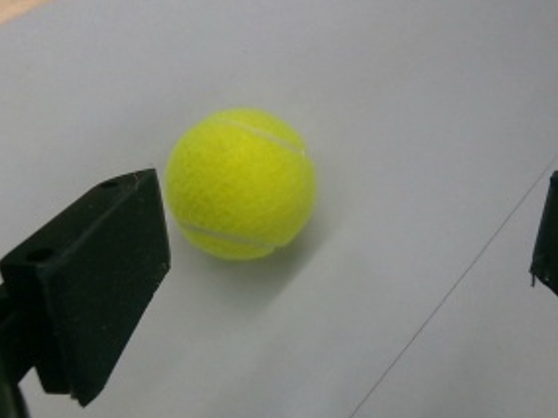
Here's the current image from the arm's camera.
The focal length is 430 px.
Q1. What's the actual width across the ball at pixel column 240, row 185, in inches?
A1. 2.4 inches, roughly.

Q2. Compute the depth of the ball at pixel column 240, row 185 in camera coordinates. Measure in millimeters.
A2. Looks like 161 millimeters.

